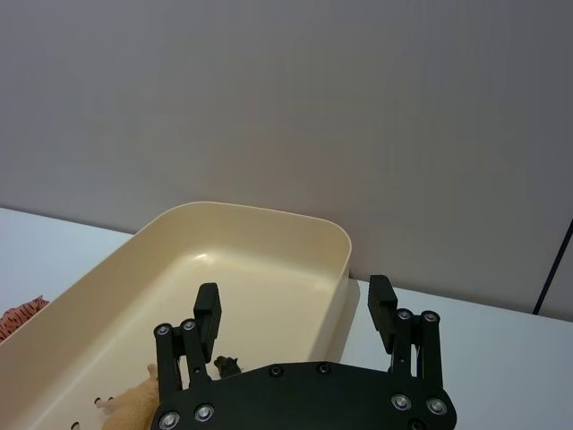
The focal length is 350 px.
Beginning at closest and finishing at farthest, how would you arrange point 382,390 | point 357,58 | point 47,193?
point 382,390
point 357,58
point 47,193

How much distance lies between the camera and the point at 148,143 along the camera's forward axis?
43.0 centimetres

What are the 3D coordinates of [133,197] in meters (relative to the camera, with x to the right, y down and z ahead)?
(-0.220, -0.026, 0.510)

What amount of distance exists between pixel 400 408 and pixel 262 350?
274 millimetres

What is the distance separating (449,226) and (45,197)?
0.637 meters

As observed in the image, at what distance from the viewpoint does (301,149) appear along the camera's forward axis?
349mm

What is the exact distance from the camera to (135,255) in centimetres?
40.5

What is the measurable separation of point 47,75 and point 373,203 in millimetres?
417

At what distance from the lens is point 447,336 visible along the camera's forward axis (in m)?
0.344

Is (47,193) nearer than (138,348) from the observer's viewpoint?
No

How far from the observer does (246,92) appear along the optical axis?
335 mm

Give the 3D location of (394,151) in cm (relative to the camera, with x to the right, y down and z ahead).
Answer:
(9.6, -5.6, 31.2)

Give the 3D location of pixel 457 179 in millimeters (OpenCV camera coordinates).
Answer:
(148, -31, 304)

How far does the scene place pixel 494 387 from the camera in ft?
0.993

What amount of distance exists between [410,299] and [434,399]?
300 mm

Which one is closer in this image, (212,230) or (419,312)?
(419,312)

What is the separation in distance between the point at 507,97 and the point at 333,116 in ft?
0.436

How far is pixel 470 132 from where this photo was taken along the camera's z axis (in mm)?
276

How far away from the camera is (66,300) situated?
1.120ft

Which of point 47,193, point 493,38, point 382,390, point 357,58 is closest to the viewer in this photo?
point 382,390

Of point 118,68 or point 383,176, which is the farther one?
point 118,68

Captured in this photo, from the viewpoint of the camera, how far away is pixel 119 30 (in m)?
0.348

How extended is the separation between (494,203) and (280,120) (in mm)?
205
